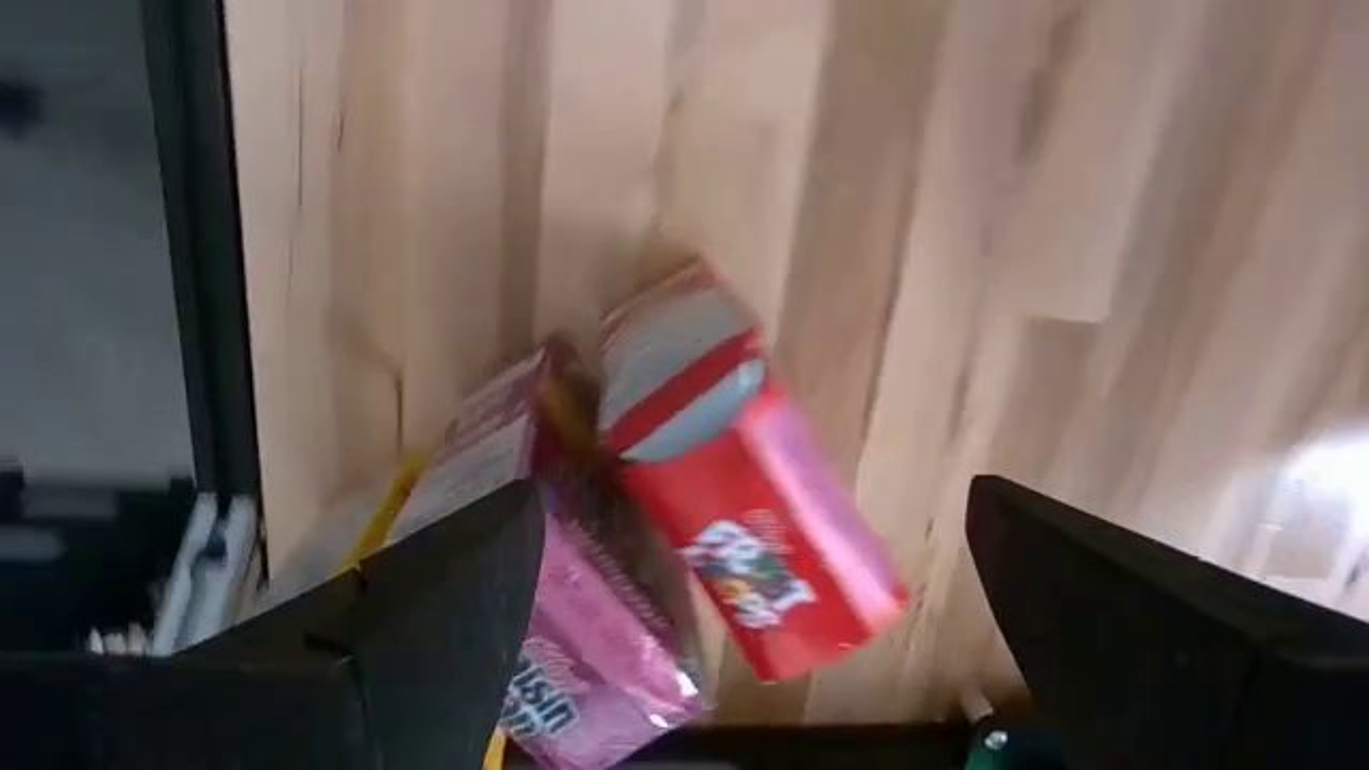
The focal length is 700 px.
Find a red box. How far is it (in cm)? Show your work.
Location: (739, 503)
Edge pixels: (657, 521), (812, 435)
Span in pixels = √((812 − 657)² + (521 − 435)²) = 177 px
Actual span ≈ 3.7 cm
Depth = focal length × actual span ÷ span in pixels = 700 × 3.7 ÷ 177 = 14.6 cm
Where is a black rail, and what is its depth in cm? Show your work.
Location: (204, 279)
Edge pixels: (171, 261), (242, 255)
Span in pixels = √((242 − 171)² + (261 − 255)²) = 71 px
Actual span ≈ 2.2 cm
Depth = focal length × actual span ÷ span in pixels = 700 × 2.2 ÷ 71 = 21.7 cm
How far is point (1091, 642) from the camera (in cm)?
7.8
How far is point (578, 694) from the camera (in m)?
0.153
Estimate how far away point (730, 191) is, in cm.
24.2
